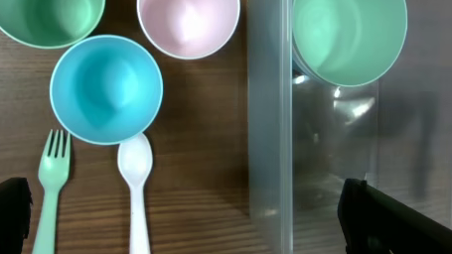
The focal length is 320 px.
> As a shutter curtain closes across the frame starting from the right, which is hidden last, the blue cup @ (x=107, y=83) or the pink cup @ (x=189, y=3)?
the blue cup
> Suppose a toy car drives from the blue cup @ (x=107, y=83) straight to the photo's right side. Does it have to cross the middle of the photo?
yes
> If this photo were flipped horizontally, which side would the green cup @ (x=348, y=1) be on, right or left?
left
> To grab the pink cup @ (x=189, y=3) from the side while staying clear of the green cup @ (x=348, y=1), approach from its right or left side, camera's view?
left
